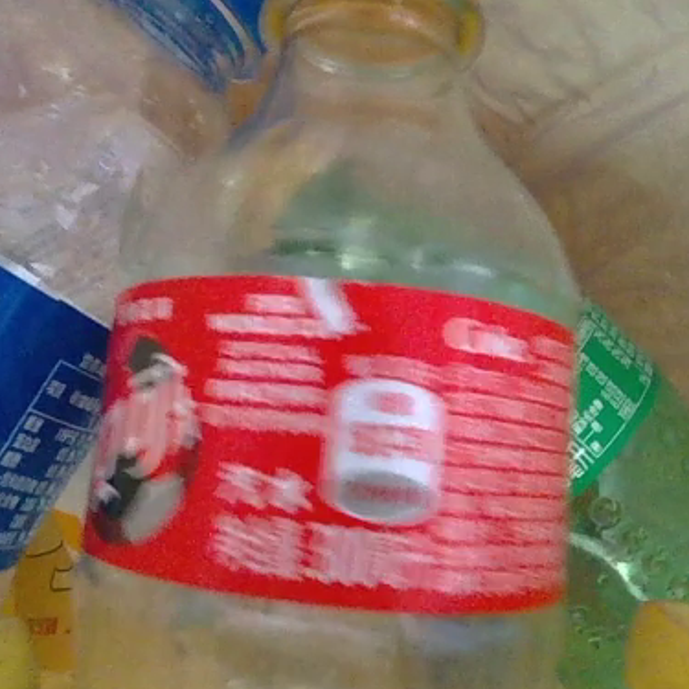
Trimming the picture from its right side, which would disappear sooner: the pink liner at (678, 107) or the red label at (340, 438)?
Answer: the pink liner
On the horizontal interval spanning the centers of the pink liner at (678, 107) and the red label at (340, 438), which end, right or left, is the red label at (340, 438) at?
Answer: left
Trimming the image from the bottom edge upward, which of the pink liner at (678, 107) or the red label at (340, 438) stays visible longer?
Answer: the pink liner
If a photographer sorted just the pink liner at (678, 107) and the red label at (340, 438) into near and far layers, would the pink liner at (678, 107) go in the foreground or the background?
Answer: the background
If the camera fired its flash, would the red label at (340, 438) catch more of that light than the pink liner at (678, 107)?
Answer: yes
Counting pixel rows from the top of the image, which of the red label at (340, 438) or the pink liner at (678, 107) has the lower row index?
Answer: the pink liner
